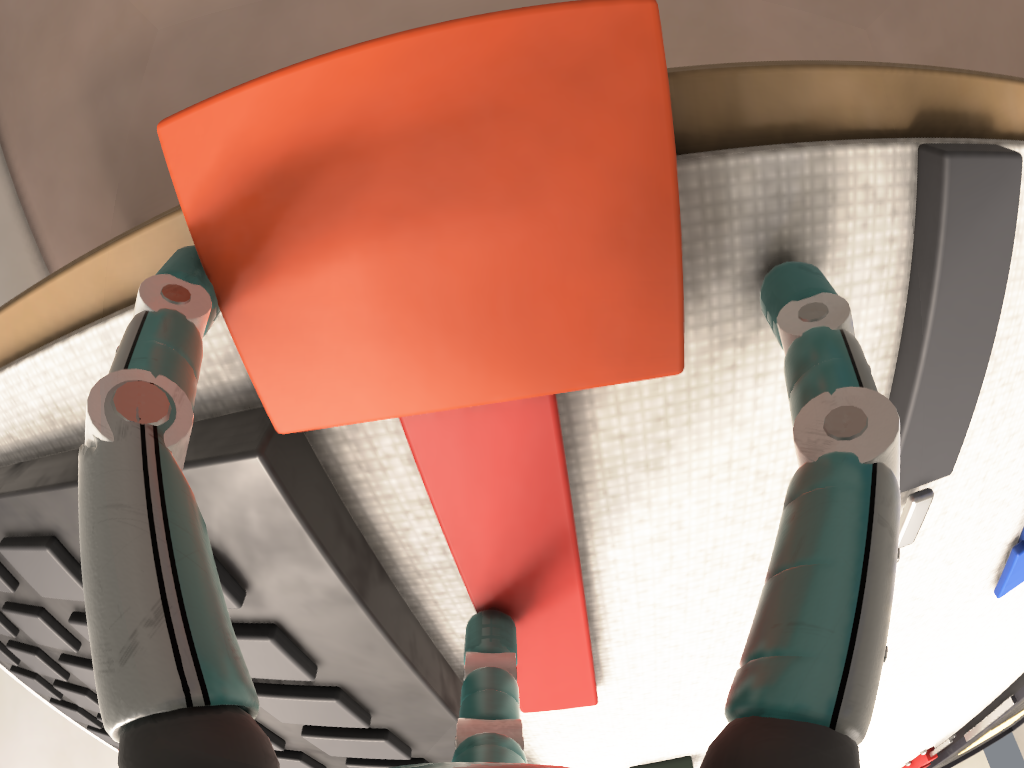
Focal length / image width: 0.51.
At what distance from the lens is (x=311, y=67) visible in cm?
7.7

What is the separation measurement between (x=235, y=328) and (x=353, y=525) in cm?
8.3

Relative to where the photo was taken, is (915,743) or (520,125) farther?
(915,743)

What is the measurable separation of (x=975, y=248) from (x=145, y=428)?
188mm

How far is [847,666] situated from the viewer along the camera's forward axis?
4.3 centimetres

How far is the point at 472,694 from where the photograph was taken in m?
0.134

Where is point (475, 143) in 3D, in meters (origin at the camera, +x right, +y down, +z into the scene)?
(-0.006, -0.043, 0.086)

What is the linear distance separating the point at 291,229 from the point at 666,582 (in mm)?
177

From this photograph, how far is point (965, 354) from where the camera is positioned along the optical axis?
0.119 m

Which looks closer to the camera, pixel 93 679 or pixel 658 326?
pixel 658 326

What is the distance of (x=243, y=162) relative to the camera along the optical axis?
86 mm

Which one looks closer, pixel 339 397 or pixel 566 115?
pixel 566 115

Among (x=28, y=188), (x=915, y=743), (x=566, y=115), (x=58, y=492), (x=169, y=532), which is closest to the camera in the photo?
(x=169, y=532)

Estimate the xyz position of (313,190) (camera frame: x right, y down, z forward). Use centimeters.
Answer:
(-3.8, -3.7, 9.0)

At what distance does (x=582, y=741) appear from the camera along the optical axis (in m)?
0.293

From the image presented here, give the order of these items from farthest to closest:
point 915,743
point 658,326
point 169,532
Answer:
1. point 915,743
2. point 658,326
3. point 169,532

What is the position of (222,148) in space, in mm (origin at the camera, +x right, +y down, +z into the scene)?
(-56, -46, 84)

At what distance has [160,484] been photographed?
57 mm

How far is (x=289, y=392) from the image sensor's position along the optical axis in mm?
115

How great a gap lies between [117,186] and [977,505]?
1214 millimetres

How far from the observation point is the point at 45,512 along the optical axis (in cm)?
13.8

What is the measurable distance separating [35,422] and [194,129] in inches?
6.06
